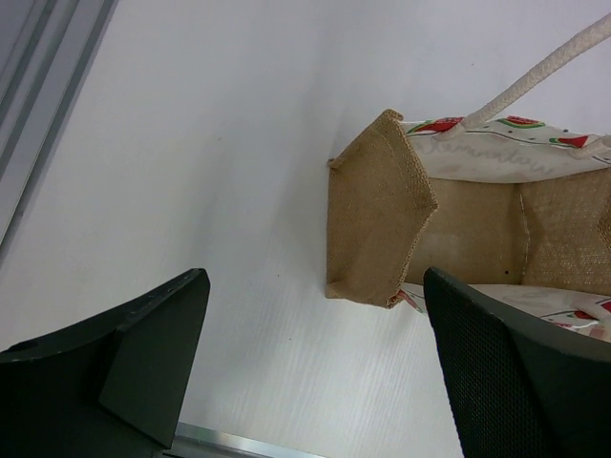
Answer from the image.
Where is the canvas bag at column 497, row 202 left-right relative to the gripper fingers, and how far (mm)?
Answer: 200 mm to the right to line up with the canvas bag at column 497, row 202.
